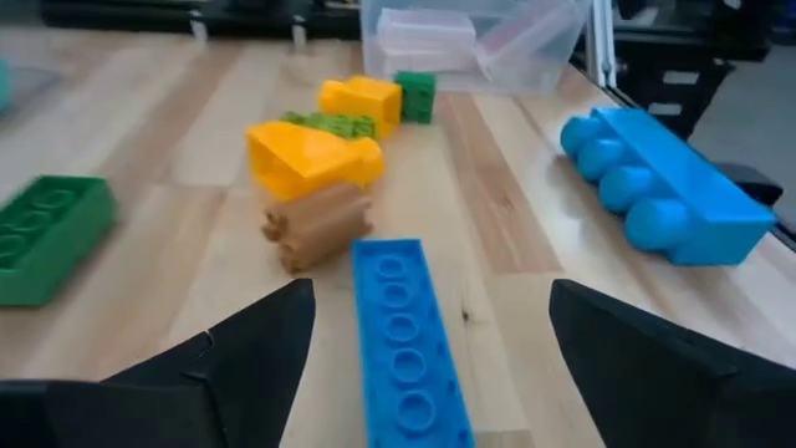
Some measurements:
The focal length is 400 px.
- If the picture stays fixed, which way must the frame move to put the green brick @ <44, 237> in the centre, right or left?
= left
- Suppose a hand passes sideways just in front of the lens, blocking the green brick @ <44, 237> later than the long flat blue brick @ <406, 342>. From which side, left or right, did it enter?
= right
